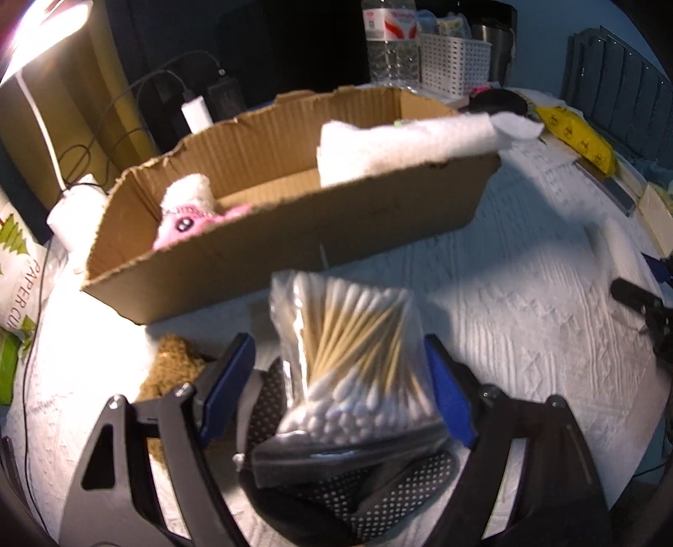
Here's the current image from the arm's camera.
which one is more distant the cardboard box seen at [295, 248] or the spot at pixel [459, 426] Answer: the cardboard box seen at [295, 248]
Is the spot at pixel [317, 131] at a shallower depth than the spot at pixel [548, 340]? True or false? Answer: false
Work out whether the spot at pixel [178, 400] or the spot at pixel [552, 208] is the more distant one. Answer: the spot at pixel [552, 208]
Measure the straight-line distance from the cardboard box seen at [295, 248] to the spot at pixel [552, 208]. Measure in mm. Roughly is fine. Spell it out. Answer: two hundred twenty-six millimetres
